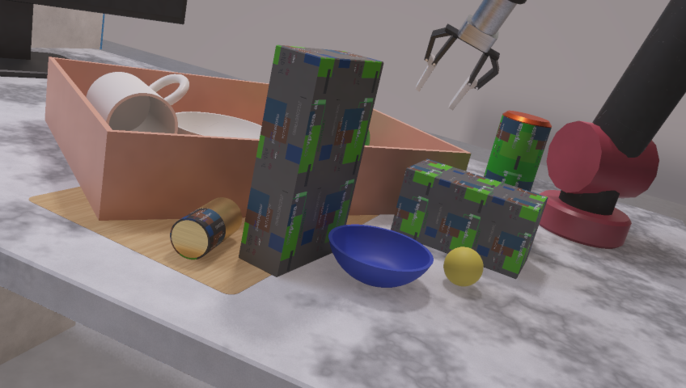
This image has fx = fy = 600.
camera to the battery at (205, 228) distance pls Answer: Roughly 44.1 centimeters from the viewpoint.
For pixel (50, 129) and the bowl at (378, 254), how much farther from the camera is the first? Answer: Approximately 15.6 centimeters.
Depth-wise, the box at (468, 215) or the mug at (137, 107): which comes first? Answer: Closer: the box
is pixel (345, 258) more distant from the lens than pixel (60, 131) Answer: No.
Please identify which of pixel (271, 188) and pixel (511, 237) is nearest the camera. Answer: pixel (271, 188)
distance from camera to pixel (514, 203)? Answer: Roughly 54.2 centimeters.
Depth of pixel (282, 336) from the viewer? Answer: Maybe 38.0 centimeters.
